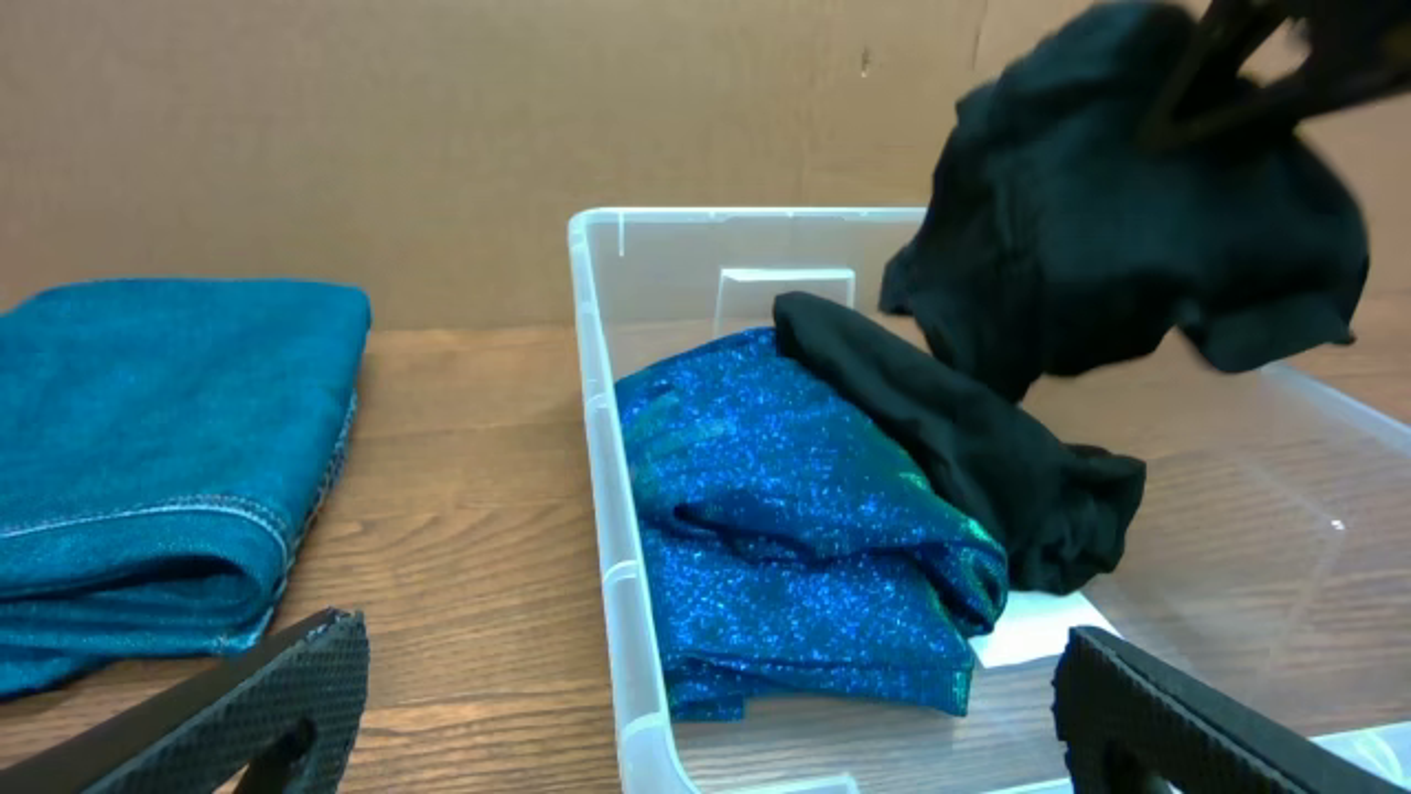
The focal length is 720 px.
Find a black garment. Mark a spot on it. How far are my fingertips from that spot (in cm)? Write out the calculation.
Where the fingertips would meet: at (702, 652), depth: about 9.5 cm
Black garment: at (1094, 243), depth: about 28.1 cm
Ahead = object depth - fingertip depth = 28.1 - 9.5 = 18.6 cm
Right of the fingertips: about 15.3 cm
Down from the fingertips: about -9.5 cm
Straight-line distance = sqrt(ahead^2 + right^2 + down^2) = sqrt(18.6^2 + 15.3^2 + (-9.5)^2) = 25.9 cm
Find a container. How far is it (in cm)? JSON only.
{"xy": [1257, 587], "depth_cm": 32.6}
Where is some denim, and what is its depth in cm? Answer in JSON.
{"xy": [179, 378], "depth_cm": 38.6}
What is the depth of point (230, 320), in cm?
43.1
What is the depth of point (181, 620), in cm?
28.0
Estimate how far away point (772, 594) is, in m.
0.275
